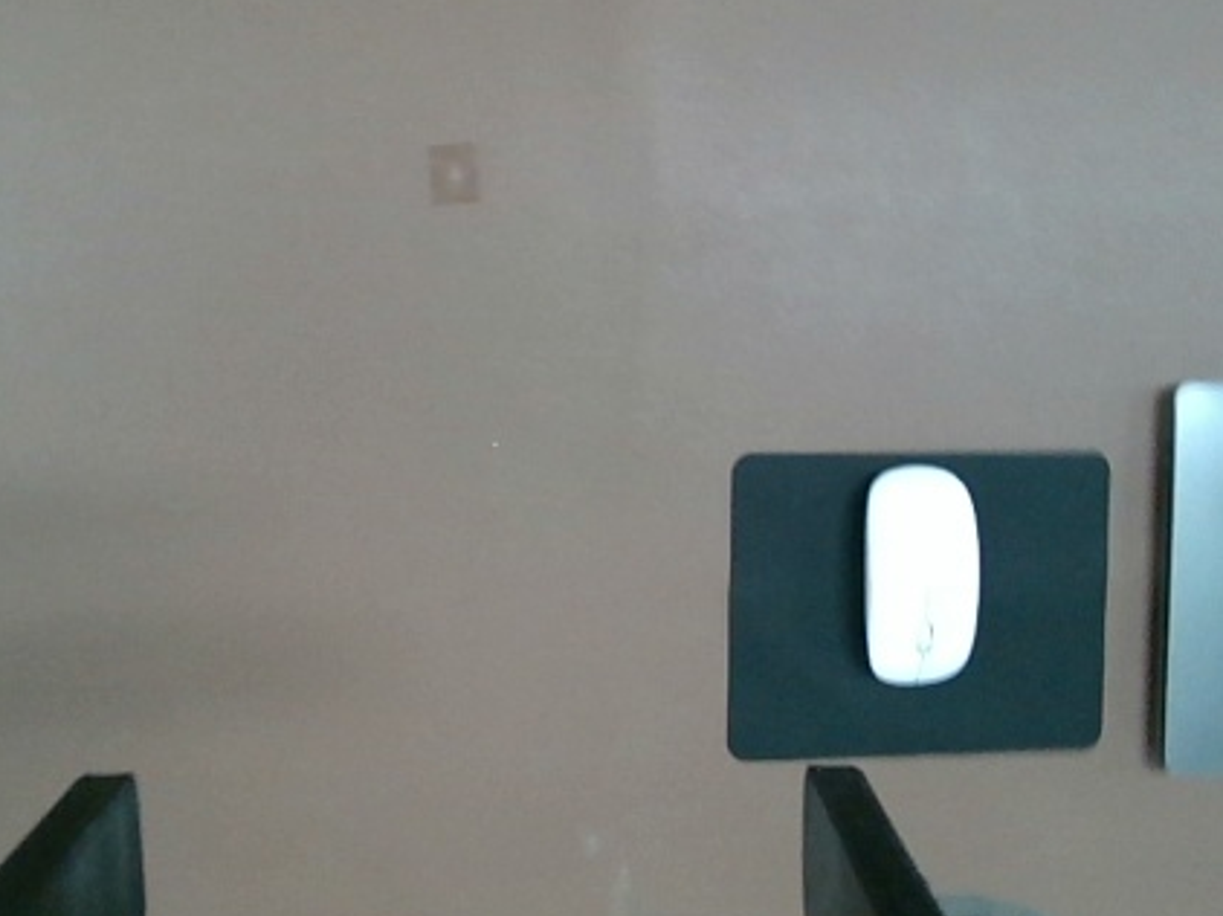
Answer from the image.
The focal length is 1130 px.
### Test: the white mouse width greater than 0.1 m? Write 1 for yes and 0 for no.
0

### Sanity check: how long is the white mouse really (m)?
0.112

